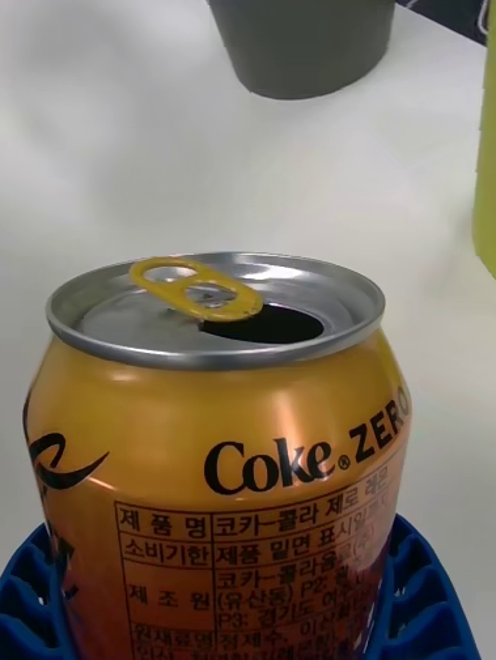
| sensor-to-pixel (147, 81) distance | 585 mm. |
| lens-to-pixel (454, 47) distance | 483 mm. |
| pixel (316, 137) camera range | 476 mm. |
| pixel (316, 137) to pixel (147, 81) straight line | 234 mm. |
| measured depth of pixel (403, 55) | 496 mm. |
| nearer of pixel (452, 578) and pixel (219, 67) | Pixel (452, 578). |
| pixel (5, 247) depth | 503 mm. |
